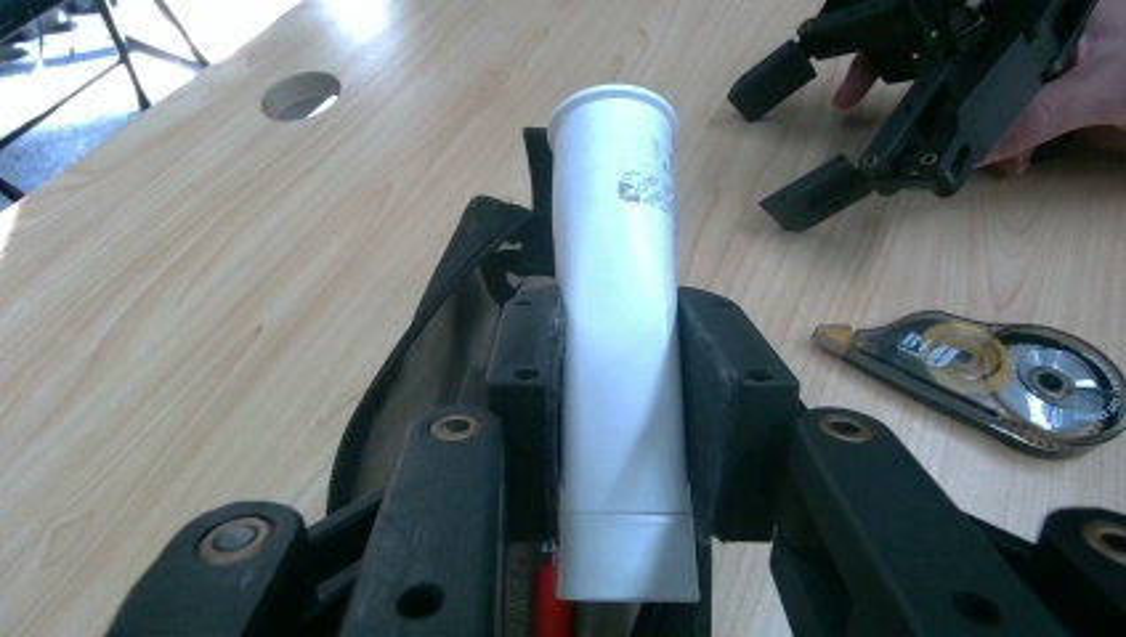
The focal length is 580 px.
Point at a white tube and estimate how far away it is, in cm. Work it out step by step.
Position in the image: (617, 330)
Edges: (607, 85), (630, 600)
Span in pixels = sqrt((630 - 607)^2 + (600 - 85)^2) = 516 px
Real span: about 9.1 cm
Distance = focal length * real span / span in pixels = 580 * 9.1 / 516 = 10.2 cm
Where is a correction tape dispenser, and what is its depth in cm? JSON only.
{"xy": [991, 372], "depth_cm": 20.7}
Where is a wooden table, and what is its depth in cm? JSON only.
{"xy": [171, 306], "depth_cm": 27.0}
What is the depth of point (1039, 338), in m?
0.21
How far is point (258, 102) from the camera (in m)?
0.35
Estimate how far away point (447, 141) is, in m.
0.32
